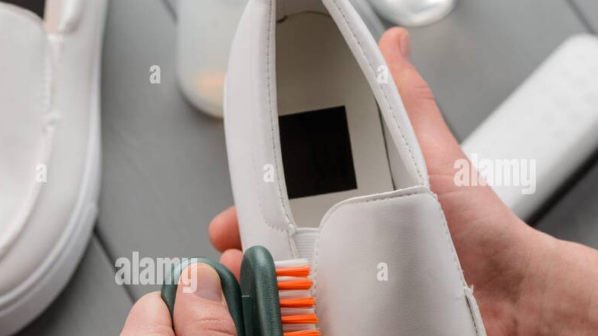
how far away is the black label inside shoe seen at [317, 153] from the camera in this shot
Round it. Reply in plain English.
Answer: Its depth is about 24 inches.
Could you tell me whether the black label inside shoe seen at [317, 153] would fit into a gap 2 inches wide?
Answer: yes
